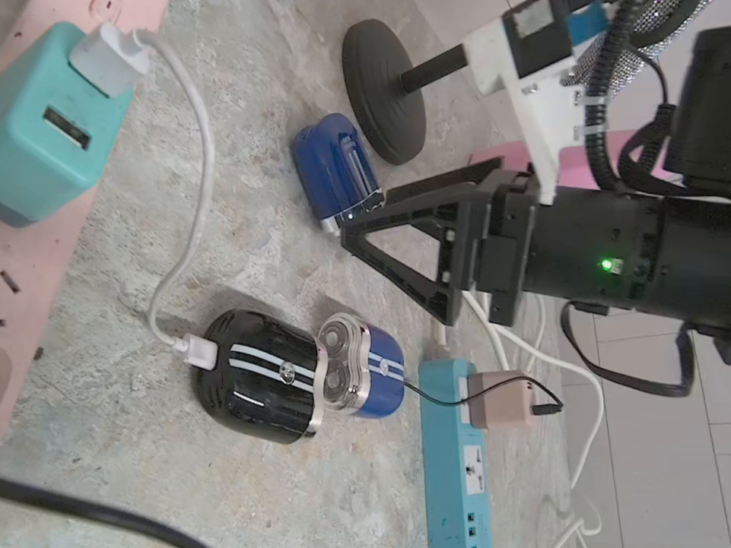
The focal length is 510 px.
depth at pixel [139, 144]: 237mm
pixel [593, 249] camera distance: 276mm
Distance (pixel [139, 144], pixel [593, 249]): 233mm
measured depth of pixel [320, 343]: 279mm
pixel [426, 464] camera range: 391mm
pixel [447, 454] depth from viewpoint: 387mm
